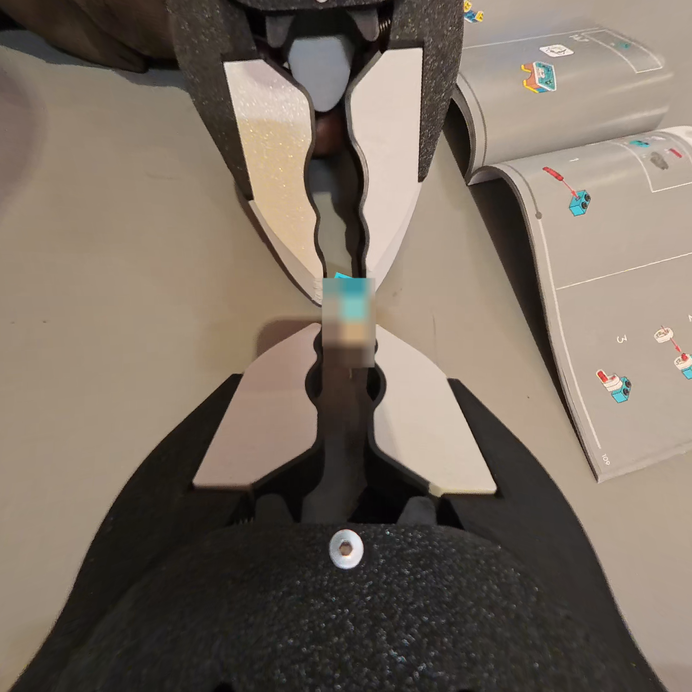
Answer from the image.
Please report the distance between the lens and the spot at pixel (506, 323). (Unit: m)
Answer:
0.160 meters or so.
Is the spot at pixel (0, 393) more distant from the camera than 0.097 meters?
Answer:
yes
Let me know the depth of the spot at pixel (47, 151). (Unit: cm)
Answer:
The depth is 16.9 centimeters.
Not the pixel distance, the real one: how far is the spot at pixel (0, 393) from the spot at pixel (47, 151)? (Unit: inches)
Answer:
Best guess: 5.5 inches.
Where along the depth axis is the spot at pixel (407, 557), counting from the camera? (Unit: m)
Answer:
I'd estimate 0.049 meters.
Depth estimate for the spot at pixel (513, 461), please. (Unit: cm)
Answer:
Estimated at 7.0 centimeters.
